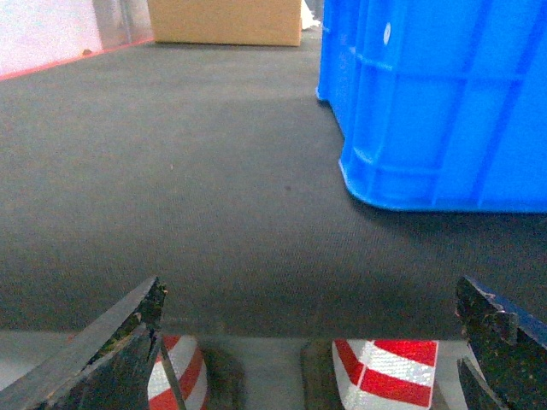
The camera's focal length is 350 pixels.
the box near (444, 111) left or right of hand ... right
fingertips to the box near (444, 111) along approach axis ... 12 cm
